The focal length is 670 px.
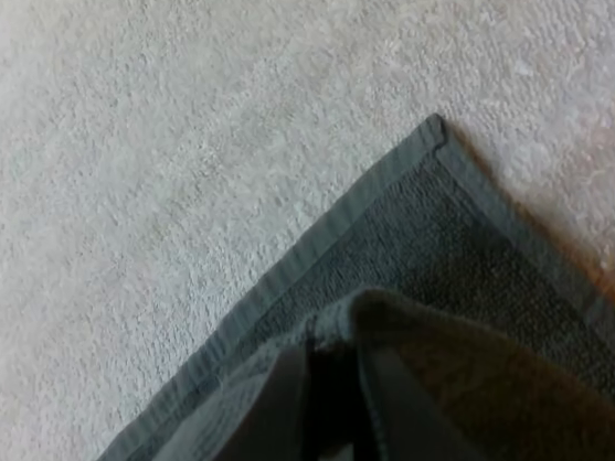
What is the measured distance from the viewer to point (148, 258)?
0.302m

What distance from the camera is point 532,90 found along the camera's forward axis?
0.673 ft

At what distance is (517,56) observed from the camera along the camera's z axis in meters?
0.211

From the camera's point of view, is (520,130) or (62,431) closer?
(520,130)

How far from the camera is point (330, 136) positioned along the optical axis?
24.9 cm

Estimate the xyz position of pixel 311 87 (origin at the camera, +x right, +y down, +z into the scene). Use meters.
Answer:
(0.002, -0.054, 0.258)

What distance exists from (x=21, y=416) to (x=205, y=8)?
222 mm

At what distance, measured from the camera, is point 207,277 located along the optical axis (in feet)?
0.910

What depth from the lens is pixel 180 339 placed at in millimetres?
281

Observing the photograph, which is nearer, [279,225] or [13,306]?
[279,225]

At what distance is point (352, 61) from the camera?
248 millimetres

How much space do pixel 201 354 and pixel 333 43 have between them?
13.3 cm

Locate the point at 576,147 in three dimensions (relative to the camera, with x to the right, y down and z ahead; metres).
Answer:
(0.077, -0.024, 0.194)

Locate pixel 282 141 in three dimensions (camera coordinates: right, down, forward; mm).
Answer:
(-10, -35, 263)

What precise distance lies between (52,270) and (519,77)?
0.247 m

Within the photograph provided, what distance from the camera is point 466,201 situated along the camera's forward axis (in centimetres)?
21.2

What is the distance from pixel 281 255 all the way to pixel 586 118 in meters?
0.115

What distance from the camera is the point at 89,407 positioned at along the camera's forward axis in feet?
1.032

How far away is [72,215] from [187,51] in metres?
0.104

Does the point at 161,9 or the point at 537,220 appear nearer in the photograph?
the point at 537,220

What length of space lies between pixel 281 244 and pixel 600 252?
0.374 feet
